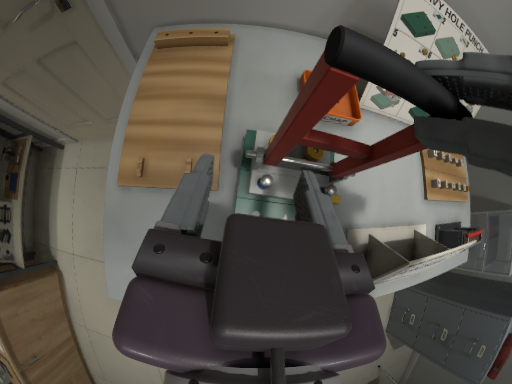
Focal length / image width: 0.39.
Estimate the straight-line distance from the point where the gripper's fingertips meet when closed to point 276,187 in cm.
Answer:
9.1

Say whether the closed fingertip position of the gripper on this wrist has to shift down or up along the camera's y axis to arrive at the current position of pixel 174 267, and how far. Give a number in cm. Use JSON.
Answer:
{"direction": "down", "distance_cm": 3.8}

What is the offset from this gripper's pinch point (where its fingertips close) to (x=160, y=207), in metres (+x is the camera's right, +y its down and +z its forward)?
(-0.146, 0.036, 0.120)

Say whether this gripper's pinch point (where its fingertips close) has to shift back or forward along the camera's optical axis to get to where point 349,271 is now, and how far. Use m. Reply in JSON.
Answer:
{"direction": "back", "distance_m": 0.087}

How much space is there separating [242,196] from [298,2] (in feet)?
1.378

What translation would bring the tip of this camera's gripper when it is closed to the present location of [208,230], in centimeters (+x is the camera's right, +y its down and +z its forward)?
(-7.0, 6.9, 12.6)

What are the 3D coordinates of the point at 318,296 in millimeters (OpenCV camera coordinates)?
(14, 24, 39)

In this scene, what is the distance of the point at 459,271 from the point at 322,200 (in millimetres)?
2014

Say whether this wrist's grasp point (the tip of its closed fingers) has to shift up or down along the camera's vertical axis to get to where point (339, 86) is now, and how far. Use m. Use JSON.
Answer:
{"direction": "up", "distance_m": 0.031}

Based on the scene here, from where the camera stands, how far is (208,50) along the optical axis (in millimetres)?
308

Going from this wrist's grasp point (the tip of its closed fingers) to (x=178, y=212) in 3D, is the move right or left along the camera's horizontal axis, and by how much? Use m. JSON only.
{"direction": "left", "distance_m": 0.038}

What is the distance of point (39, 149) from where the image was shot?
0.890m

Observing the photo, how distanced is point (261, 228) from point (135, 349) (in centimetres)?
5.2

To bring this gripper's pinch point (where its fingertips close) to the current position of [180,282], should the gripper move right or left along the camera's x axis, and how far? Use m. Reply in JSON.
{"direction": "left", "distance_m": 0.025}

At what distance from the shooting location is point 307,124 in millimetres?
109

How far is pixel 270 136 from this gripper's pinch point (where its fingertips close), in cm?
12.8

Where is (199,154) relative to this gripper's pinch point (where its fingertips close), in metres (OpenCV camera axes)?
(-0.085, -0.044, 0.128)

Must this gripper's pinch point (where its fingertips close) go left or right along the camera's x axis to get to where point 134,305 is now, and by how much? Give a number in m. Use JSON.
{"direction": "left", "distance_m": 0.037}

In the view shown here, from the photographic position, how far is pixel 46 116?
0.580m

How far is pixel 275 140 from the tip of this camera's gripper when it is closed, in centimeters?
3.4
